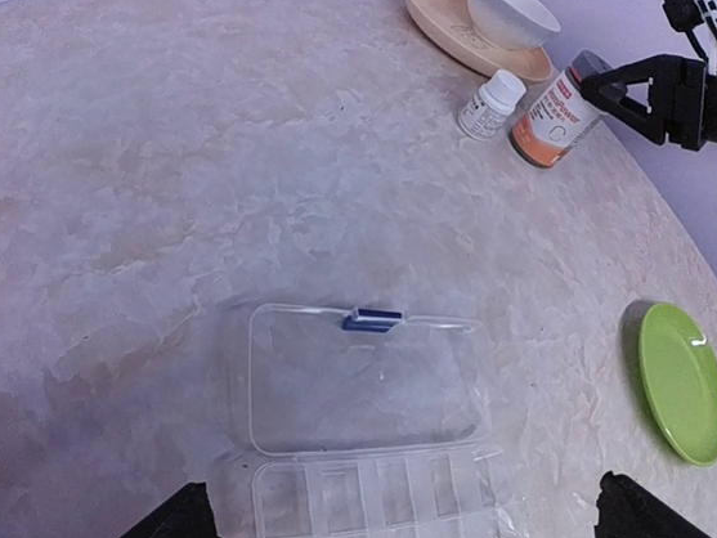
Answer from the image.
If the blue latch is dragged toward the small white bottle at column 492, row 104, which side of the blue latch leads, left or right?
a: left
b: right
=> b: right
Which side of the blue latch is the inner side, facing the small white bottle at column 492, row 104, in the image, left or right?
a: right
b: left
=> a: right
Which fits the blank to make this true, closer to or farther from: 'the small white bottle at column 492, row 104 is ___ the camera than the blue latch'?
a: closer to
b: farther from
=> b: farther from
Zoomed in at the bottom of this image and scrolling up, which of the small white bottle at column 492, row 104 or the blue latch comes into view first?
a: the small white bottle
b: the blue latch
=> b: the blue latch
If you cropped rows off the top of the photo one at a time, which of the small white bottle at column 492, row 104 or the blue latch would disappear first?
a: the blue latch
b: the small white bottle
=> b: the small white bottle
